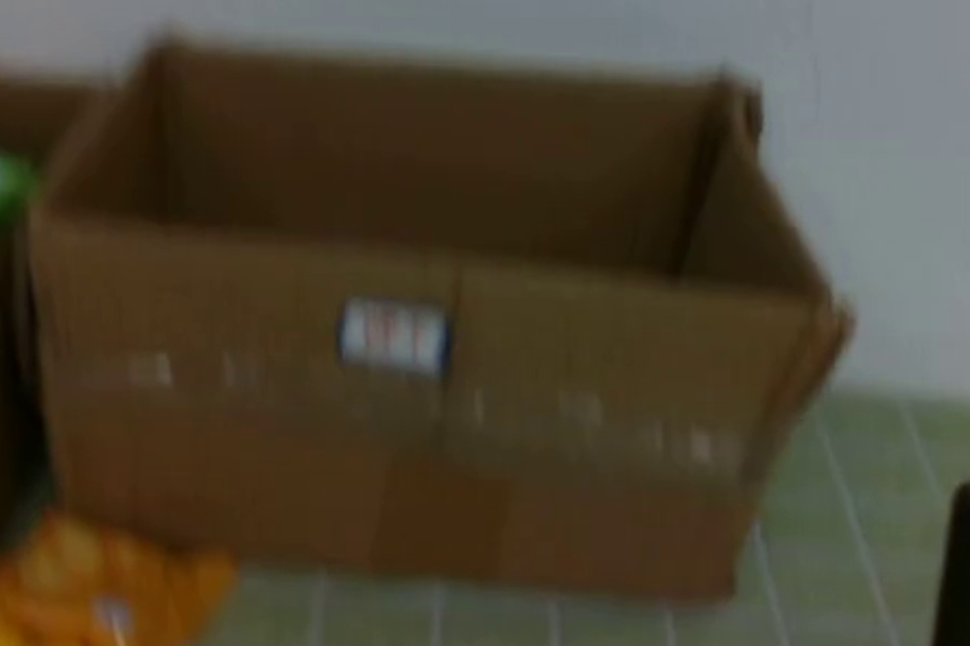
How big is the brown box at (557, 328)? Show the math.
Physical span ≈ 28.5 cm
Edge pixels: (38, 297), (840, 346)
Apparent span = √((840 - 38)² + (346 - 297)²) = 803 px
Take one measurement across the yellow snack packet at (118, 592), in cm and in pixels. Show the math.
Physical span ≈ 7.6 cm
Edge pixels: (25, 543), (197, 633)
Apparent span = √((197 - 25)² + (633 - 543)²) = 194 px
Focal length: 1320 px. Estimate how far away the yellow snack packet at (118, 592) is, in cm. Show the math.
Distance from the camera = focal length · physical span / apparent span = 1320 · 7.6 / 194 = 51.7 cm
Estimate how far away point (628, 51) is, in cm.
62.9
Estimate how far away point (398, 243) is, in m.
0.671
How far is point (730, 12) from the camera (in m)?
0.616
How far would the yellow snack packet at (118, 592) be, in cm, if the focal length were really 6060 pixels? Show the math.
Distance from the camera = focal length · physical span / apparent span = 6060 · 7.6 / 194 = 237.4 cm
